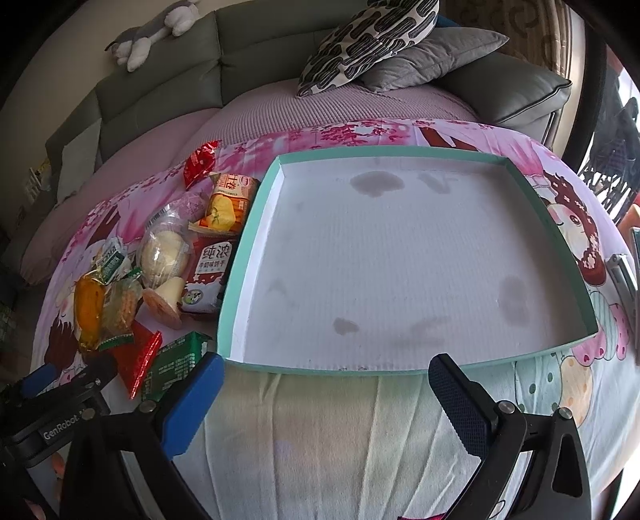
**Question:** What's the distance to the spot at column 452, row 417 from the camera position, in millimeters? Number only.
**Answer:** 77

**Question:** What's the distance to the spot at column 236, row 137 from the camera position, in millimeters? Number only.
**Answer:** 405

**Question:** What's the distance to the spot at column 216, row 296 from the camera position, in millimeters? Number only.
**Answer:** 175

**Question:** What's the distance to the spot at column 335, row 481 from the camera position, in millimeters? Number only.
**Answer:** 114

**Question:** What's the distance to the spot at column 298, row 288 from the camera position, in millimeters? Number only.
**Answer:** 192

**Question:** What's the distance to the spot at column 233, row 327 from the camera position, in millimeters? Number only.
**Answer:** 164

